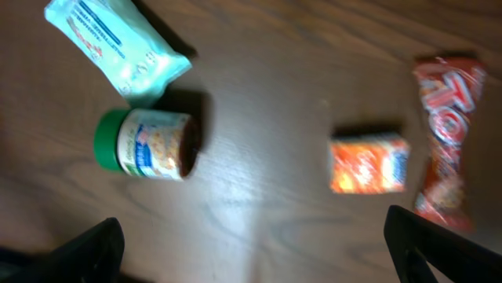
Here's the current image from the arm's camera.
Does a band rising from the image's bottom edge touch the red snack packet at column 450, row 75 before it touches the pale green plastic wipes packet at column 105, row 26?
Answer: Yes
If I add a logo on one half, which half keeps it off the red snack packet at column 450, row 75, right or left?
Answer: Left
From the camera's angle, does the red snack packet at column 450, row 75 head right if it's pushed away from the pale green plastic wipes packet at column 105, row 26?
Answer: Yes
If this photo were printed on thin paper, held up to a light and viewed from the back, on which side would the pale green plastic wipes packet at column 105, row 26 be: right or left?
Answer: Right
